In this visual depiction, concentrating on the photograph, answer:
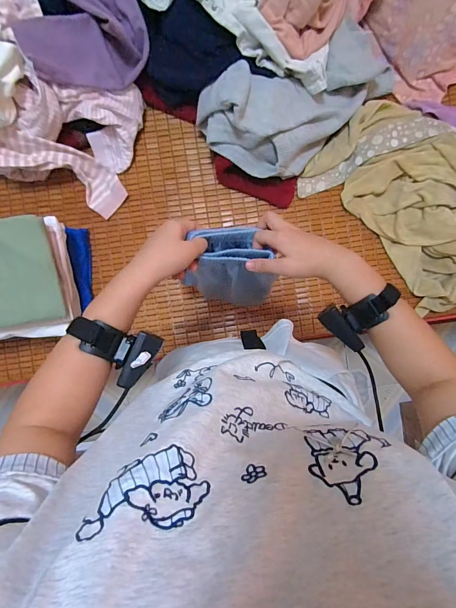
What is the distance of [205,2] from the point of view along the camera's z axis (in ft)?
2.285

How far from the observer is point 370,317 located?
0.396 m

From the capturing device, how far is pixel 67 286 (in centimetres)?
74.4

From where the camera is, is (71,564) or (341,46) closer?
(71,564)

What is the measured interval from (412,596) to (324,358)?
36.9 cm

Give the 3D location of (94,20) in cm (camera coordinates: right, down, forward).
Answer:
(-26.8, -57.6, 72.8)

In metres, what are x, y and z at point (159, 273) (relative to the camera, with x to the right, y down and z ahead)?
(-0.078, -0.033, 0.394)

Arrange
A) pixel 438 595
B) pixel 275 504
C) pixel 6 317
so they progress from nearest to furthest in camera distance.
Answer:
1. pixel 438 595
2. pixel 275 504
3. pixel 6 317

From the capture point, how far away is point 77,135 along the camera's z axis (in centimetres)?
83.3

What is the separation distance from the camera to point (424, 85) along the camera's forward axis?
87.6 cm

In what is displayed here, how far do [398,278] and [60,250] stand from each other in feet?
2.662

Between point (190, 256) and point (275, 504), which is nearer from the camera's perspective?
point (275, 504)

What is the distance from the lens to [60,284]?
71.2 cm

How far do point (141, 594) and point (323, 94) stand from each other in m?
0.947

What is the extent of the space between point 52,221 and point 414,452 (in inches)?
29.74

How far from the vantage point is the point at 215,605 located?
0.144m

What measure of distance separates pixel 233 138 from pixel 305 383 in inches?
23.82

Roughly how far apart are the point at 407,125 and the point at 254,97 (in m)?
0.394

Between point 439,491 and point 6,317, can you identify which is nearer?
point 439,491

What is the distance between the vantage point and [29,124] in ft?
2.479

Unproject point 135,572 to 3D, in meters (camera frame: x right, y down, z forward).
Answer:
(-0.046, 0.137, 0.161)

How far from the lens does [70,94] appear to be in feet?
2.524

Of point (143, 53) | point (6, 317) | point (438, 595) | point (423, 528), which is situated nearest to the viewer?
point (438, 595)
